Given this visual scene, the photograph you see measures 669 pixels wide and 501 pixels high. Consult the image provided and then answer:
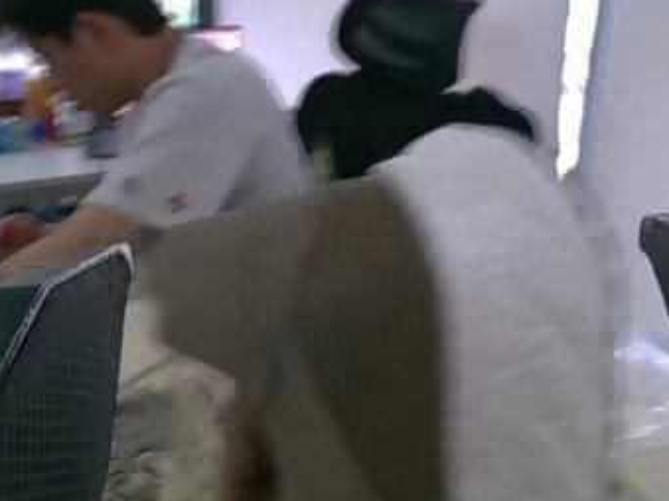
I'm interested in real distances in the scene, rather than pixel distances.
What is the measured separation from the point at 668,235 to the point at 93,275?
7.1cm

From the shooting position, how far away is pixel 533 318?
15.3 centimetres

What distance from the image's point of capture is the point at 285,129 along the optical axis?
985mm

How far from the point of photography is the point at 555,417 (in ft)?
0.49

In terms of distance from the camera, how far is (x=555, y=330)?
6.07 inches

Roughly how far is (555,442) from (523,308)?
0.03 meters

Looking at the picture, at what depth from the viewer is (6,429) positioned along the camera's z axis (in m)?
0.07

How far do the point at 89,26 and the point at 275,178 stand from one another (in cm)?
30.4

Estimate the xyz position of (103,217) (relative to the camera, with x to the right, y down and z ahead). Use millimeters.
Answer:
(-257, -37, 856)

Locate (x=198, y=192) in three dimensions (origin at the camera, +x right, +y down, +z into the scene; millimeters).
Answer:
(-159, -68, 901)

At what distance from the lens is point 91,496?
3.30 inches

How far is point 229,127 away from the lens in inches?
36.62

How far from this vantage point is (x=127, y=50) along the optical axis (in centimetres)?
98.9
